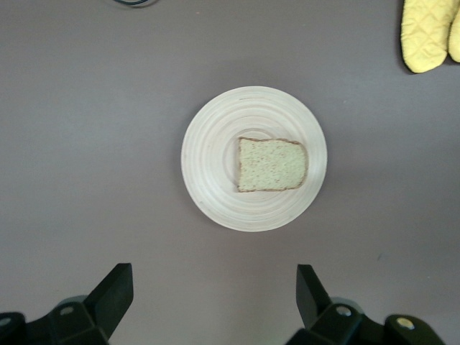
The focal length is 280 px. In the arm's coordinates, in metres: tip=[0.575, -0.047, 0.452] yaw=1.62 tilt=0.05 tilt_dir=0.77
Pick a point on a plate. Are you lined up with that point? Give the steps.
Plate: pixel (208, 157)
Where the gripper would land: (221, 178)
Error right in the picture ≈ -0.026 m
Error up in the picture ≈ 0.046 m
Picture right, in the arm's axes = (cos(yaw), sin(yaw)) = (cos(1.62), sin(1.62)) = (-0.049, 0.999)
Picture up, in the arm's axes = (-sin(yaw), cos(yaw)) = (-0.999, -0.049)
Move = error right * picture right + error up * picture up = -0.026 * (-0.049, 0.999) + 0.046 * (-0.999, -0.049) = (-0.045, -0.028) m
Goal = tip + move = (0.575, -0.047) + (-0.045, -0.028) = (0.530, -0.075) m
Distance to move = sqrt((-0.045)^2 + (-0.028)^2) = 0.053 m
Lined up (within 0.02 m)? 0.053 >= 0.02, so no
